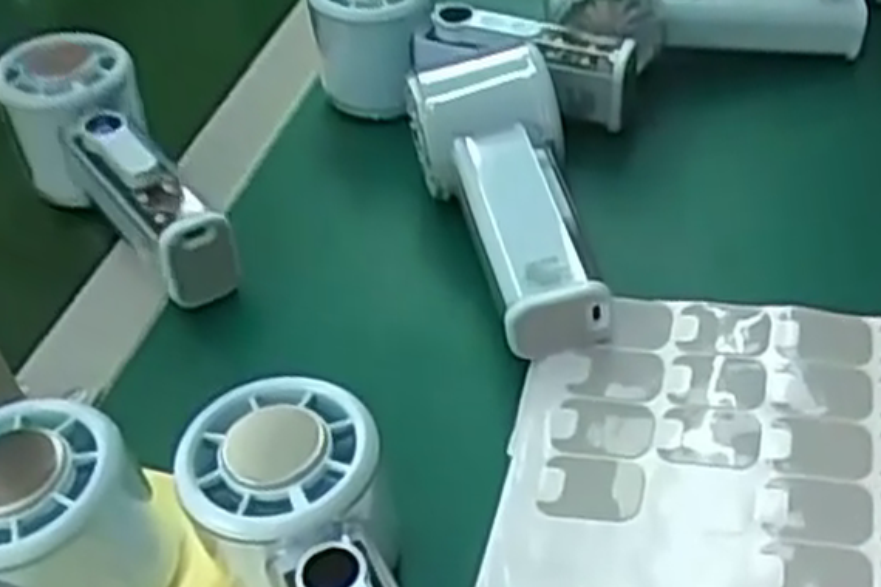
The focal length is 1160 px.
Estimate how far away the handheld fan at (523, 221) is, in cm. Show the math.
Opposite edges: (468, 59), (550, 355)
Actual size ≈ 12.4 cm
Size in pixels = √((550 − 468)² + (355 − 59)²) = 307 px
Depth = focal length × actual size ÷ size in pixels = 1160 × 12.4 ÷ 307 = 46.9 cm
